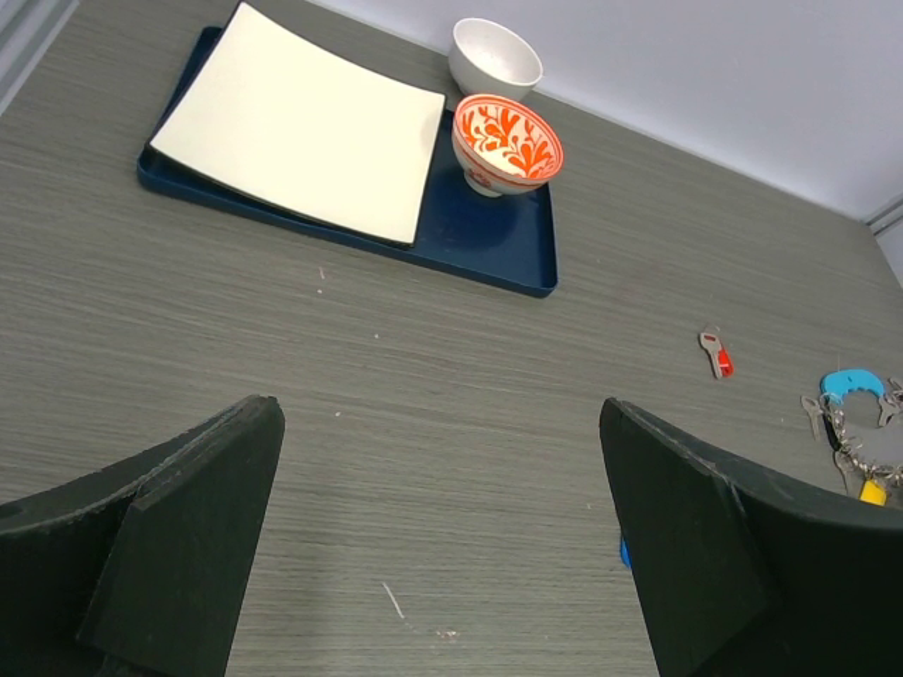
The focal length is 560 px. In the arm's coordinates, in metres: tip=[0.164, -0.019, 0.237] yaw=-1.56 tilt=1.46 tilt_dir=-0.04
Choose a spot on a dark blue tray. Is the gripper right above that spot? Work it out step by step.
Dark blue tray: pixel (494, 240)
Spot straight below the gripper: (301, 565)
Error right in the image ≈ 0.138 m
Error up in the image ≈ 0.298 m
Image right, in the arm's axes = (cos(yaw), sin(yaw)) = (cos(-1.56), sin(-1.56)) = (0.011, -1.000)
Image up, in the arm's axes = (-sin(yaw), cos(yaw)) = (1.000, 0.011)
Move = error right × image right + error up × image up = 0.138 × (0.011, -1.000) + 0.298 × (1.000, 0.011) = (0.300, -0.135) m
Goal = tip + move = (0.164, -0.019) + (0.300, -0.135) = (0.464, -0.154) m
Length of the move = √(0.300² + (-0.135)²) = 0.329 m
Lined up (within 0.02 m)? 0.329 ≥ 0.02, so no
